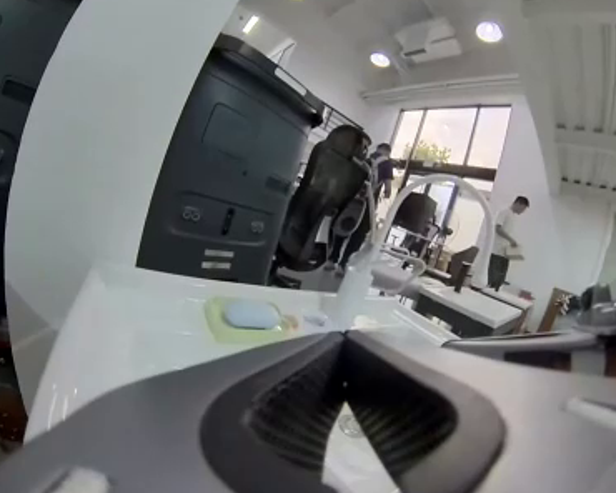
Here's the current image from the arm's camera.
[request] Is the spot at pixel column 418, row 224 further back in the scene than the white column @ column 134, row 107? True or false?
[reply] true
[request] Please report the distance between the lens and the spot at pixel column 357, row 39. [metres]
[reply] 5.127m
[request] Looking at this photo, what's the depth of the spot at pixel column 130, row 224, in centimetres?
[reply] 33.5cm
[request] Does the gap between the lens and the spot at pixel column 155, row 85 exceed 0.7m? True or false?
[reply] false
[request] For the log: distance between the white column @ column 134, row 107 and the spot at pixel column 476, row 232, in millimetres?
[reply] 5963mm
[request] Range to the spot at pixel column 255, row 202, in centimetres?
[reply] 79.2cm
